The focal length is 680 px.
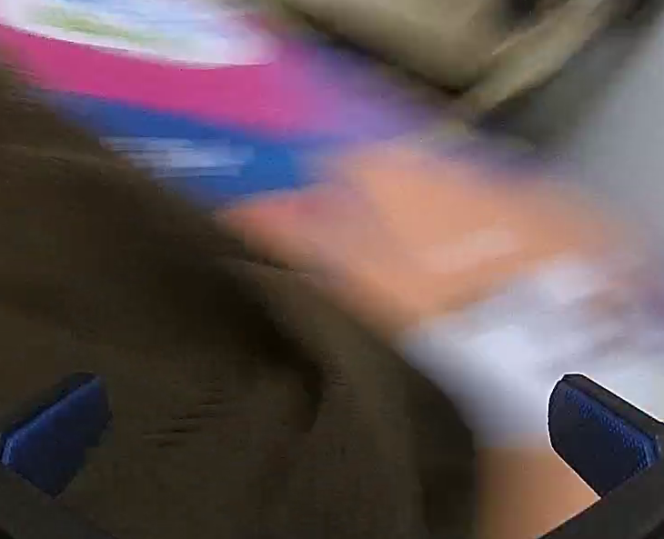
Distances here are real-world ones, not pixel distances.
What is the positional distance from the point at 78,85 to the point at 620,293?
10.31 inches

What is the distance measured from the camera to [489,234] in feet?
0.970

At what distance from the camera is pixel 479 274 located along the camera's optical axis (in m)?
0.269

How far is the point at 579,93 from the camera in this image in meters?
0.989

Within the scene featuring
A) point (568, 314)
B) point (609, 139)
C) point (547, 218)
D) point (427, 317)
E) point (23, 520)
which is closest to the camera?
point (23, 520)

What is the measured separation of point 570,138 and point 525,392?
0.853 metres

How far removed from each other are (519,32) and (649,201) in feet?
0.964

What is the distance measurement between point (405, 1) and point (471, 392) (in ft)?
2.382

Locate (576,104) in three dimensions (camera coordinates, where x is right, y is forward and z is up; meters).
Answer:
(0.384, 0.996, 0.255)

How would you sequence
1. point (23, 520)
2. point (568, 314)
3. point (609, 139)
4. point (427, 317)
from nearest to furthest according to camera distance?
point (23, 520) → point (427, 317) → point (568, 314) → point (609, 139)

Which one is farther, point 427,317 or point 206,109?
point 206,109

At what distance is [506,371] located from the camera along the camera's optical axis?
230mm

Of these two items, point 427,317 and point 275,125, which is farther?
point 275,125

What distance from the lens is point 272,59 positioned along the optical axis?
0.341 m

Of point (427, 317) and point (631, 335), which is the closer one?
point (427, 317)

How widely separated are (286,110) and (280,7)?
57.8 centimetres

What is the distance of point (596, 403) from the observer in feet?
0.355

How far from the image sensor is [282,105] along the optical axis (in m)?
0.304

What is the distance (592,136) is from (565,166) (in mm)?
70

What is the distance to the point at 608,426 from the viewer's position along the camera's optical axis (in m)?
0.102

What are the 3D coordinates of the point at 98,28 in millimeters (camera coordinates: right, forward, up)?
(-108, 286, 110)

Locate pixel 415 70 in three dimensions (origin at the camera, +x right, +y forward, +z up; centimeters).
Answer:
(11.3, 88.4, 26.8)

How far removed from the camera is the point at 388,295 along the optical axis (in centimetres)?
23.4
